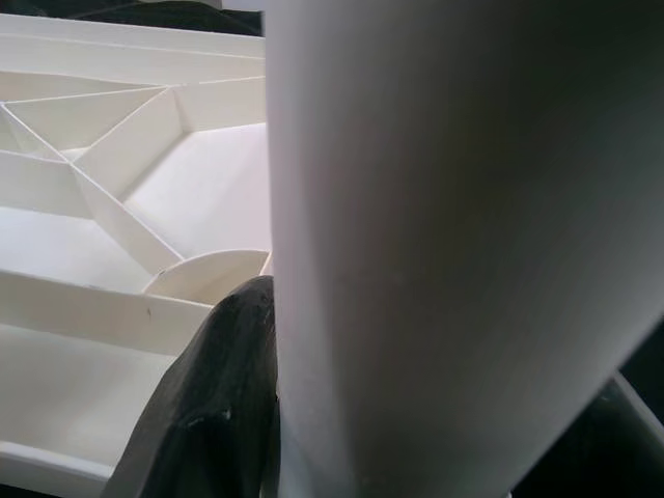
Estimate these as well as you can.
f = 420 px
depth of the leg at (457, 239):
0.046 metres
the surface at (248, 376) depth estimate:
0.061 metres
3D distance between the surface at (546, 287) and the surface at (419, 269):
0.015 metres
